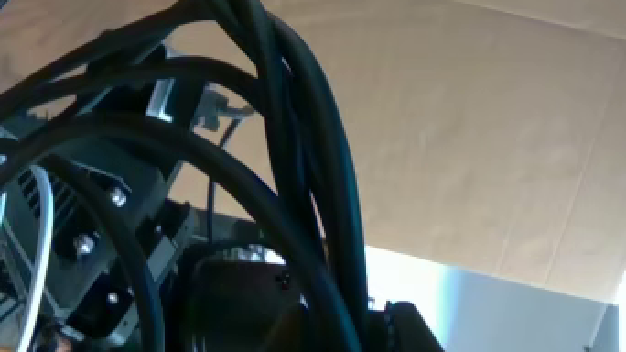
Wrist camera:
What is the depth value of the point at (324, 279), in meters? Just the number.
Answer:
0.089
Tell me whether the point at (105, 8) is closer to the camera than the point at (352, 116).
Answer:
yes
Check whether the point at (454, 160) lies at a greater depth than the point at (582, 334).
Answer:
no
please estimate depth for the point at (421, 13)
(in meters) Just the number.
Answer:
0.836
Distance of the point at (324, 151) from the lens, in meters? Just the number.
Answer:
0.096
